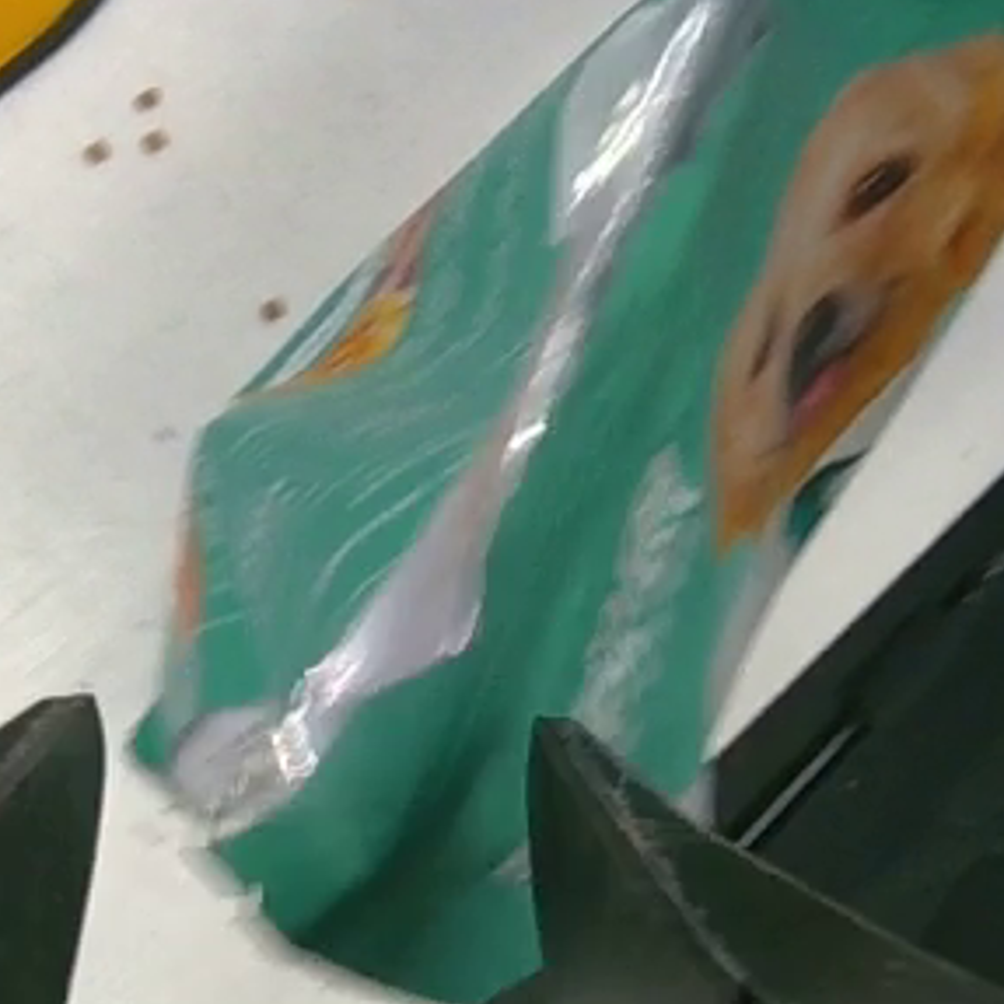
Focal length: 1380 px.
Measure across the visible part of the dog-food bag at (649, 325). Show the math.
Physical size: about 12.0 cm
Edge pixels: (432, 201), (863, 448)
Apparent size = sqrt((863 - 432)^2 + (448 - 201)^2) = 497 px
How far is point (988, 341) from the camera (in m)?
0.560
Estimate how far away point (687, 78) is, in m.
0.150
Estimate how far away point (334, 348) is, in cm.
36.1
